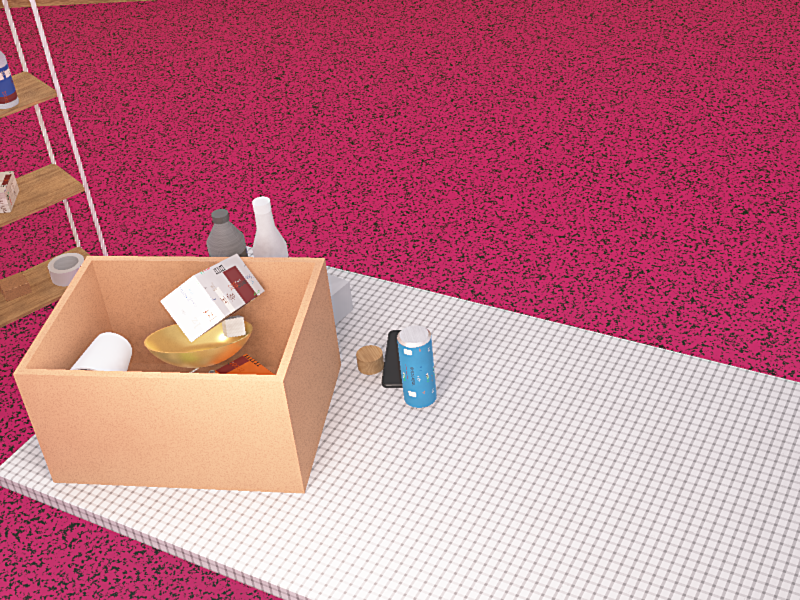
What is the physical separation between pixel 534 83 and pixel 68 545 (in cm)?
251.9

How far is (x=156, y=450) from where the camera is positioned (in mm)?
1715

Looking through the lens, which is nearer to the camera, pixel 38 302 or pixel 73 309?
pixel 73 309

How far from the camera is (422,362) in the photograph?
1.796m

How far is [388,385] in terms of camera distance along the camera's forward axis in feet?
6.224

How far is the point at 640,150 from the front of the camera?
3.877 m

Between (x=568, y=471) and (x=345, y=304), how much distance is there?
0.548m

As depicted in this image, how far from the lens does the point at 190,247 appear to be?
11.938ft

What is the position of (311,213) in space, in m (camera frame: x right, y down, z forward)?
(-0.286, -0.280, 3.739)

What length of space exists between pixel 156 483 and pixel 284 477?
0.206 meters

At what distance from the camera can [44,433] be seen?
1728 millimetres

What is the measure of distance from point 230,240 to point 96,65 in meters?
3.083

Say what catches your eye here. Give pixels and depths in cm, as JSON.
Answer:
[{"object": "block", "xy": [233, 326], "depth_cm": 181.8}, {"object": "cylinder", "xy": [370, 360], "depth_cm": 192.0}]

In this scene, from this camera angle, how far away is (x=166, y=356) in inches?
68.86

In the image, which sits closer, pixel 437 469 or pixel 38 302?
pixel 437 469

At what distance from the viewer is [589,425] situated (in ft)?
5.870

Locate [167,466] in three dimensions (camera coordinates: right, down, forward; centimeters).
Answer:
(-34.8, 24.9, 173.3)

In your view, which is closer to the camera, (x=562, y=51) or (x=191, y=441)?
(x=191, y=441)
